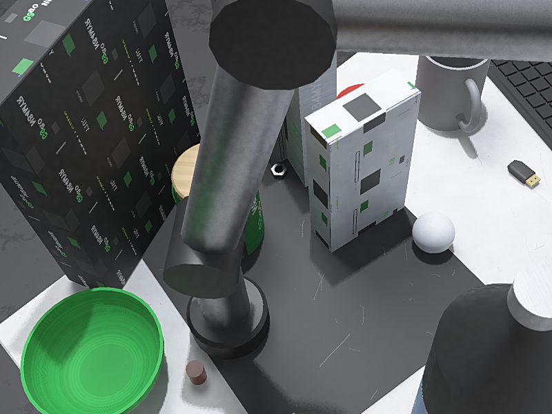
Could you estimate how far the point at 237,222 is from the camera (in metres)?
0.477

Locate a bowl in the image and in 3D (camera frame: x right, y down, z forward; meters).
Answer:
(93,354), at (-0.180, 0.145, 0.662)

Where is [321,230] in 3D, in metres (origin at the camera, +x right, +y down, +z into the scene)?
(0.047, 0.024, 0.695)

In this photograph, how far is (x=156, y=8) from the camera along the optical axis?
0.594m

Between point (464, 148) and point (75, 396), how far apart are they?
495 mm

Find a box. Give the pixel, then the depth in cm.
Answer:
(360, 157), 60.1 cm

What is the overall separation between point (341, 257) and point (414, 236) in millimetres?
78

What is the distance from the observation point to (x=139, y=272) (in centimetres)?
71.4

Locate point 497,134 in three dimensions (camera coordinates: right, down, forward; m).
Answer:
(0.257, -0.084, 0.780)

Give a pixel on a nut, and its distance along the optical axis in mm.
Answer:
(278, 168), 769 mm

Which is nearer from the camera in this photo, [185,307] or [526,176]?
[185,307]

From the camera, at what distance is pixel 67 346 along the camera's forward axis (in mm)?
659

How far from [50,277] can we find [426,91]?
1093 mm

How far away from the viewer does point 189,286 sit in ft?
1.758

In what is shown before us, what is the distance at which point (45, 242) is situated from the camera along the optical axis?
2.109 feet

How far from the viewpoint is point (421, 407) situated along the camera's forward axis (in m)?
0.474

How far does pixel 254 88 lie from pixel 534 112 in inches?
20.76

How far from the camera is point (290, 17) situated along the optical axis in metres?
0.298

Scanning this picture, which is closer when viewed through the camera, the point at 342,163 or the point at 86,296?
the point at 342,163

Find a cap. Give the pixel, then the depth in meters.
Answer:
(196, 372), 0.625 meters

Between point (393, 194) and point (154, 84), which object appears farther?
point (393, 194)
